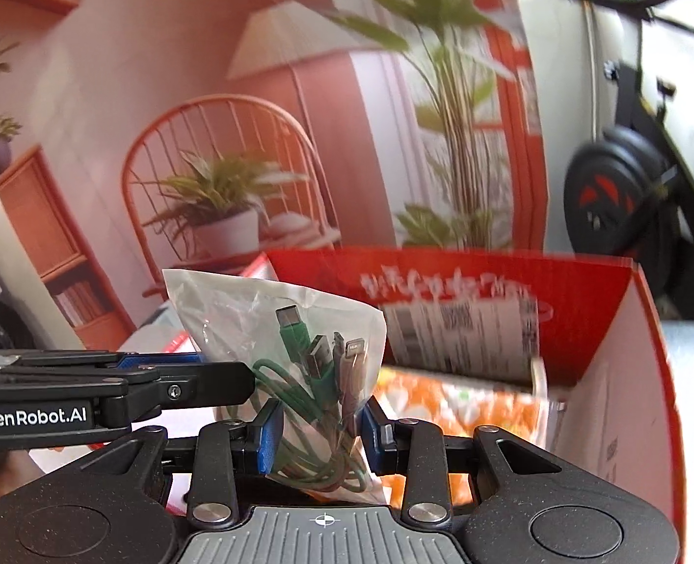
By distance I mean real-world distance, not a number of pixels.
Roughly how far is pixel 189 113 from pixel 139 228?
10.56 inches

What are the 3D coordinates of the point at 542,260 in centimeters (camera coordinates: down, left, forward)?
(-1.7, -13.2, 22.4)

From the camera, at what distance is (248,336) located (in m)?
0.135

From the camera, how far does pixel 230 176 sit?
2.226ft

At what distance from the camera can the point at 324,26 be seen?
55.4 centimetres

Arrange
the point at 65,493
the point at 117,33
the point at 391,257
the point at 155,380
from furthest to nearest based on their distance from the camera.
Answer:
the point at 117,33
the point at 391,257
the point at 155,380
the point at 65,493

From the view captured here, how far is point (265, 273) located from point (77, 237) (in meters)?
0.641

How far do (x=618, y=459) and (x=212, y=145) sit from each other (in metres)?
0.734

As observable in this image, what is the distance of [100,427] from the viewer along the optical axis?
89 millimetres

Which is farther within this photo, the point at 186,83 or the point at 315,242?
the point at 315,242

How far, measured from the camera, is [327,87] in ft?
2.022

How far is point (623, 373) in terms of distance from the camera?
0.174 meters

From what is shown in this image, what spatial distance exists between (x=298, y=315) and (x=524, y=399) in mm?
161

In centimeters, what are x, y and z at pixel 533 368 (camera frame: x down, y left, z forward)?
(5.5, -12.8, 22.3)

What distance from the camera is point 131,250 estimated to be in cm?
71.5

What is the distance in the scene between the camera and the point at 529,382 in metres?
0.272

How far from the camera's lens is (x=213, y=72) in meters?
0.570

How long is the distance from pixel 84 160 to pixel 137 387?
0.740 meters

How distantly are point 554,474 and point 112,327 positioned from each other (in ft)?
3.184

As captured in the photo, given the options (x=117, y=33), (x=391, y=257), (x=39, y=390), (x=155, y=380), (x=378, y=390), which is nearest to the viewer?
(x=39, y=390)

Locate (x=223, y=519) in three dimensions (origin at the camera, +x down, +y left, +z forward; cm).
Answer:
(3.9, 2.0, 4.9)

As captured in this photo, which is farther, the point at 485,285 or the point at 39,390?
the point at 485,285

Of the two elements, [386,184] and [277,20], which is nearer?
[277,20]
